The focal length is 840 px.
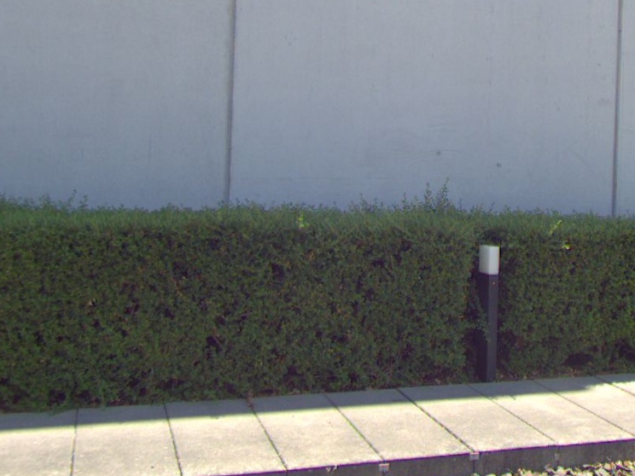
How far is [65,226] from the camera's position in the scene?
162 inches

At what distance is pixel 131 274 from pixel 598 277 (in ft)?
8.61

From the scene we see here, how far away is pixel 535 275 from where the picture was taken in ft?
15.5

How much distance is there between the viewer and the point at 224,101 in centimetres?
542

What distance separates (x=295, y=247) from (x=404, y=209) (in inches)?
27.5

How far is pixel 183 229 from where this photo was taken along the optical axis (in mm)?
4199

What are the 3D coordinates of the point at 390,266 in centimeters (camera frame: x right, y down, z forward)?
(39, 14, 450)

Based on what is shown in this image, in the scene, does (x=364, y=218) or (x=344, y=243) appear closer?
(x=344, y=243)

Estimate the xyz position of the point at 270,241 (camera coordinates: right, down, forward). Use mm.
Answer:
(-236, 13, 4354)

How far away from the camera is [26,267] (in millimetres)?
4032

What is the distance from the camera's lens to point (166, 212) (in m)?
4.84

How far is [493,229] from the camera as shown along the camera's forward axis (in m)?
4.77

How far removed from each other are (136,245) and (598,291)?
8.63 feet

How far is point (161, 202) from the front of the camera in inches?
211

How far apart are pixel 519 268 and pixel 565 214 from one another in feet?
2.11

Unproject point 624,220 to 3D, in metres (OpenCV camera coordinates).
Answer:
(2.19, -0.11, 5.89)

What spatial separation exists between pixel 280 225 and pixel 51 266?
1.11 m

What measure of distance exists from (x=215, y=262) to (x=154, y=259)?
11.9 inches

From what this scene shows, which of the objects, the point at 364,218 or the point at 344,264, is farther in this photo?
the point at 364,218

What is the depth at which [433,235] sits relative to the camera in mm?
4557
